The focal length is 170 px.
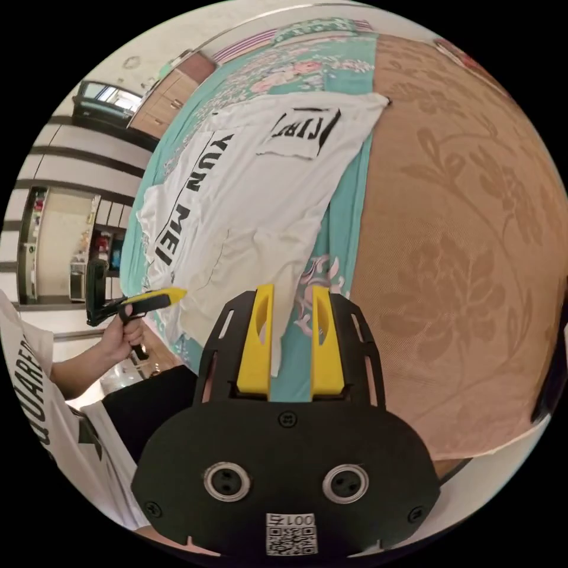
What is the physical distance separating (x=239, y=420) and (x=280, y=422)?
1.3 centimetres

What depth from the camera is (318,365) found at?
2.65 inches

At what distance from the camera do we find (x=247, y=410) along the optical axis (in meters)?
0.05

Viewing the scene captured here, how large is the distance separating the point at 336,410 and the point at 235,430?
34mm

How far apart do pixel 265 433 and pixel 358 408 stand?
0.03 m

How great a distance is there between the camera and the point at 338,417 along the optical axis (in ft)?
0.14

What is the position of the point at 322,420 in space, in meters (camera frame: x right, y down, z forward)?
(0.012, 0.043, 0.043)

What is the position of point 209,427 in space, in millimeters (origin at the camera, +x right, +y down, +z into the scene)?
(-25, 45, 40)

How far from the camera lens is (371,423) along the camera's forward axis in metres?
0.04

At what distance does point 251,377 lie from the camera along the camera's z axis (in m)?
0.06

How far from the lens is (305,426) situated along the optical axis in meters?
0.04

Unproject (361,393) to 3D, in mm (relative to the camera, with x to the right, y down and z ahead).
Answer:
(30, 42, 55)

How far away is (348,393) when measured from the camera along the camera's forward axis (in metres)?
0.06

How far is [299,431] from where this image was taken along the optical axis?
4.1 centimetres

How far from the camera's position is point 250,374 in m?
0.06
